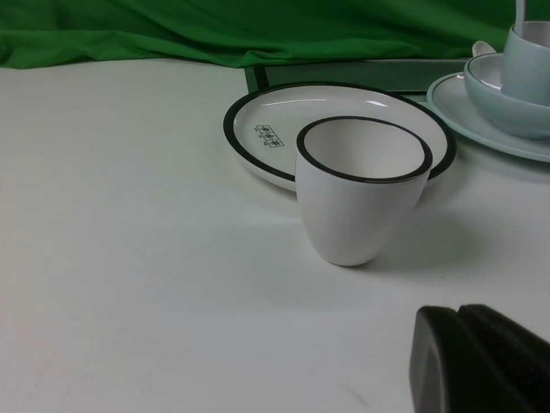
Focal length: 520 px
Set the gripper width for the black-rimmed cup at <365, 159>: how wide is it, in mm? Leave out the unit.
68
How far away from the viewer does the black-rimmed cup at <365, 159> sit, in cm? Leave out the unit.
33.0
